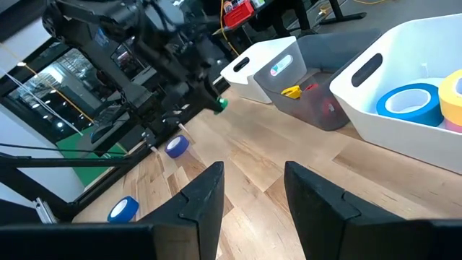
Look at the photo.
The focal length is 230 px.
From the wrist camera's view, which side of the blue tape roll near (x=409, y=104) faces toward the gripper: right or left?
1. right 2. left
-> 2
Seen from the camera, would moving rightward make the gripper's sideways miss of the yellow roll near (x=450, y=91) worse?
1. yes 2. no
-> 2
